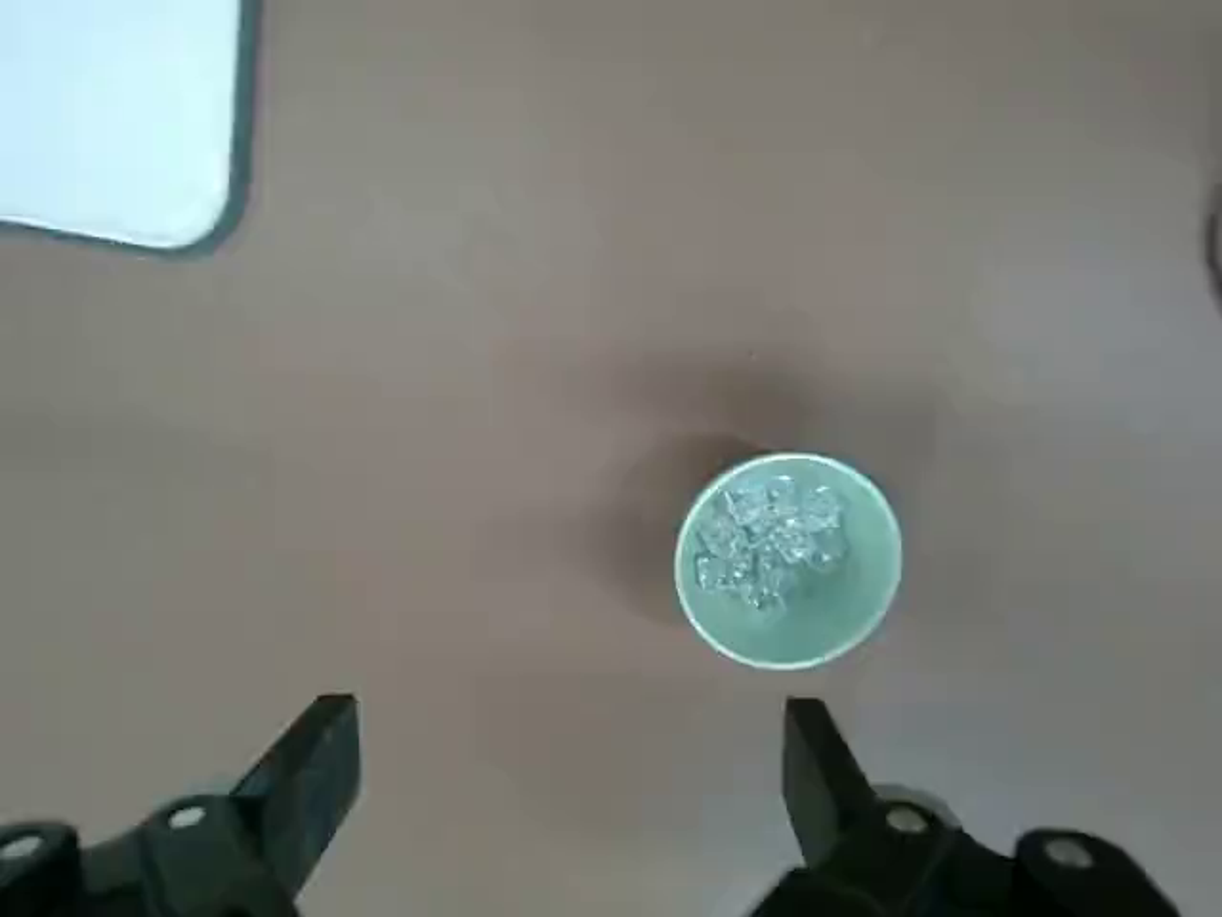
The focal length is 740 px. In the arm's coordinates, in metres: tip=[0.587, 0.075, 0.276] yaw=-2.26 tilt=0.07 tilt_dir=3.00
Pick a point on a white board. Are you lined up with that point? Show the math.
White board: pixel (115, 115)
Where the gripper would land: (590, 466)
Error right in the image: about -0.243 m
Error up in the image: about 0.190 m
Image right, in the arm's axes = (cos(yaw), sin(yaw)) = (cos(-2.26), sin(-2.26)) = (-0.636, -0.772)
Image up, in the arm's axes = (-sin(yaw), cos(yaw)) = (0.772, -0.636)
Move = error right * image right + error up * image up = -0.243 * (-0.636, -0.772) + 0.190 * (0.772, -0.636) = (0.301, 0.067) m
Target = tip + move = (0.587, 0.075) + (0.301, 0.067) = (0.888, 0.142) m
Distance to move = sqrt(0.301^2 + 0.067^2) = 0.308 m
Lined up (within 0.02 m)? 0.308 >= 0.02, so no
